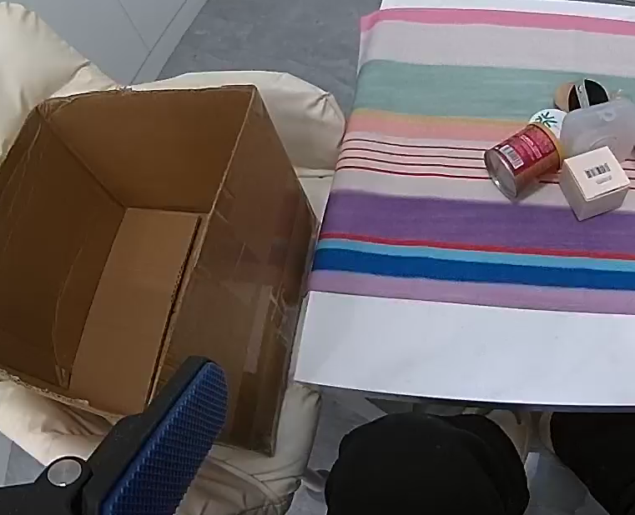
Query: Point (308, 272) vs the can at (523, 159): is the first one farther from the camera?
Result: Yes
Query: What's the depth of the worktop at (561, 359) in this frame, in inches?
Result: 16.4in
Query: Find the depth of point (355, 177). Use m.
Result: 0.549m
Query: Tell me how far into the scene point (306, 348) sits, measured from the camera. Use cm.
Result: 49.2cm
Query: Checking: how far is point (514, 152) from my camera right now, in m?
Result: 0.453m
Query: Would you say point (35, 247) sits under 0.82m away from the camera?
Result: Yes
